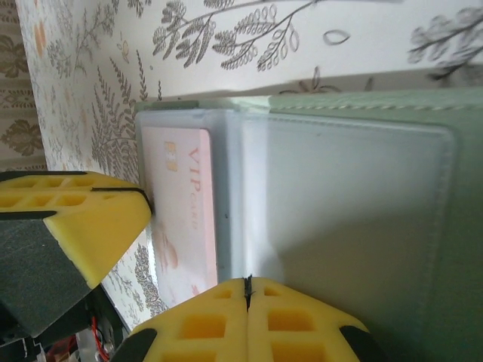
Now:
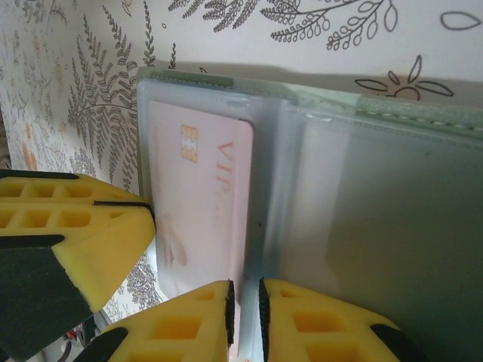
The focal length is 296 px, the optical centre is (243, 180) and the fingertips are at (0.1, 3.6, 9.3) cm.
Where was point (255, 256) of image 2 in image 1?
[225, 247]
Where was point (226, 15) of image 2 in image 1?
[191, 53]
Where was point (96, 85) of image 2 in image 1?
[110, 123]
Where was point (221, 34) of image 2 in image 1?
[189, 69]
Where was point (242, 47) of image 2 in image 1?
[203, 77]
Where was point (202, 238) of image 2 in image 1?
[186, 241]
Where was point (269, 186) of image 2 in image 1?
[227, 182]
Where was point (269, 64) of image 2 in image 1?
[222, 88]
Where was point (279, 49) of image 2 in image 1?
[227, 75]
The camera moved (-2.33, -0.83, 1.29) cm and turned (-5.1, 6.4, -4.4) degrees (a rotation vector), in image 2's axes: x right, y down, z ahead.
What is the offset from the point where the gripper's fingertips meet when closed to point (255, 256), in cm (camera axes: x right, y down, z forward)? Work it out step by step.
Same point in image 1: (225, 247)
Lens distortion: small
With the camera's turn undone = (225, 247) rotated by (5.1, -6.4, 4.4) degrees = (188, 218)
Parallax in x = 188 − 255 = -67 px
Pixels from centre = 188 − 243 = -55 px
Depth = (focal length × move right − pixels from centre × move ahead) ÷ parallax = (296 × (-2.33) − (-55) × 1.29) ÷ (-67) = (-689.68 − (-70.95)) ÷ (-67) = -618.73 ÷ (-67) = 9.2 cm
Right of the camera = (x − centre x) × depth ÷ focal length = (255 − 243) × 9.2 ÷ 296 = 0.4 cm
Down from the camera = (y − centre y) × depth ÷ focal length = (256 − 180) × 9.2 ÷ 296 = 2.4 cm
From the fingertips = (right, down, depth) − fingertips = (0.4, 2.4, 9.2) − (0.1, 3.6, 9.3) = (0.3, -1.2, -0.1) cm
Would the fingertips close on that exact spot? maybe
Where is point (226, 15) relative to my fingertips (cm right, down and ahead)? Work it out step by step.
Same point in image 1: (191, 53)
Lens distortion: small
With the camera's turn undone = (191, 53) rotated by (5.1, -6.4, 4.4) degrees = (165, 11)
Parallax in x = 165 − 226 = -61 px
Pixels from centre = 165 − 243 = -78 px
Depth = (focal length × move right − pixels from centre × move ahead) ÷ parallax = (296 × (-2.33) − (-78) × 1.29) ÷ (-61) = (-689.68 − (-100.62)) ÷ (-61) = -589.06 ÷ (-61) = 9.7 cm
Right of the camera = (x − centre x) × depth ÷ focal length = (226 − 243) × 9.7 ÷ 296 = -0.6 cm
Down from the camera = (y − centre y) × depth ÷ focal length = (15 − 180) × 9.7 ÷ 296 = -5.4 cm
From the fingertips = (right, down, depth) − fingertips = (-0.6, -5.4, 9.7) − (0.1, 3.6, 9.3) = (-0.7, -9.0, 0.4) cm
Would the fingertips close on that exact spot? no
